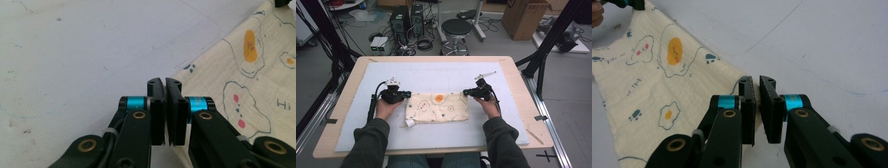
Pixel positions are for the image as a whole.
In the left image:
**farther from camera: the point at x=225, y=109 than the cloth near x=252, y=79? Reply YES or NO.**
NO

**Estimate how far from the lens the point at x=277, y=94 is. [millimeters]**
I'd estimate 179 millimeters.

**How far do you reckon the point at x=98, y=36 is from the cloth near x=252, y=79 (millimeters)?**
I get 200 millimeters.

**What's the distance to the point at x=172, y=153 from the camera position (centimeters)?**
Roughly 11.1 centimeters from the viewpoint.

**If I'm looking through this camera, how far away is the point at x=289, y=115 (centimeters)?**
It's roughly 16.4 centimeters from the lens.

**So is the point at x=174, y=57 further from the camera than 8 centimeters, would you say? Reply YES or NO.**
YES

